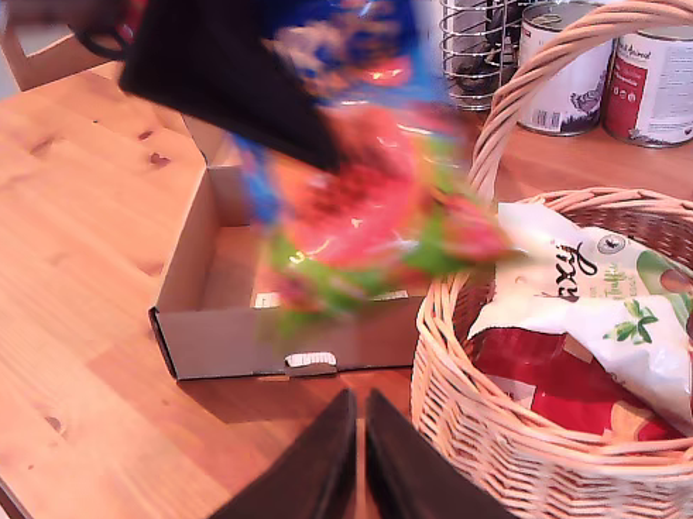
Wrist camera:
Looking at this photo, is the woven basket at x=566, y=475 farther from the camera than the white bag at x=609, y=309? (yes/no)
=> no
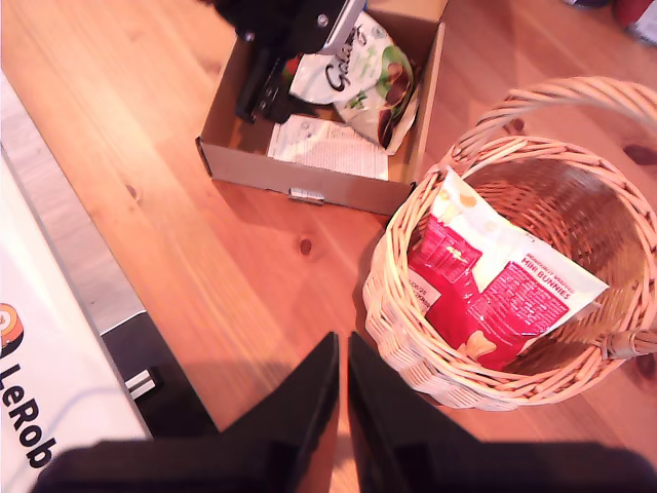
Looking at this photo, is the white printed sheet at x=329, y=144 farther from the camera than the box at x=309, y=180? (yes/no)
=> yes
